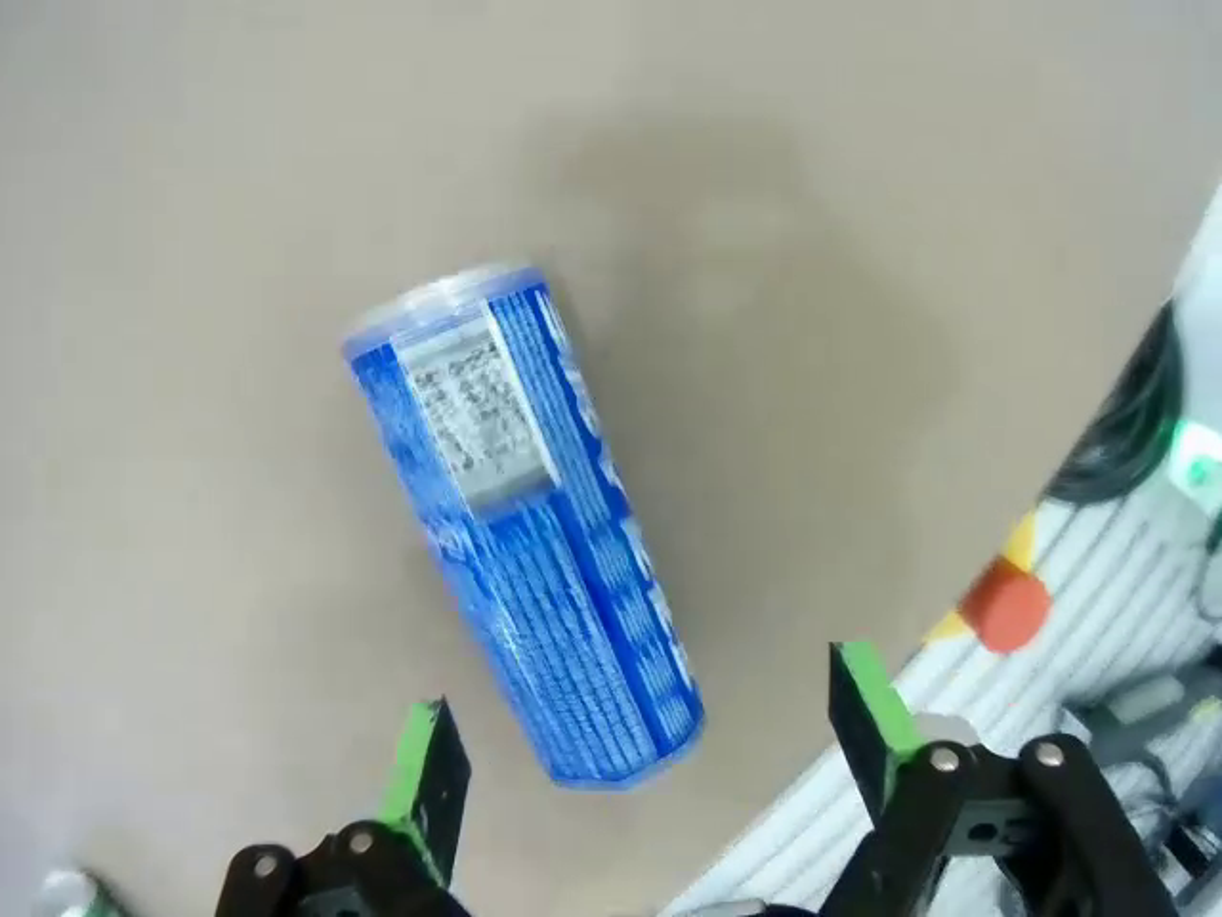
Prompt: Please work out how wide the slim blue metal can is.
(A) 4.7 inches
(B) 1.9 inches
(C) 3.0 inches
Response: B

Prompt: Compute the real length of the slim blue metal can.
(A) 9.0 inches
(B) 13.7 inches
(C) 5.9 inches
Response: C

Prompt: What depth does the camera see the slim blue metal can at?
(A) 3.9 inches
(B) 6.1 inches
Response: B

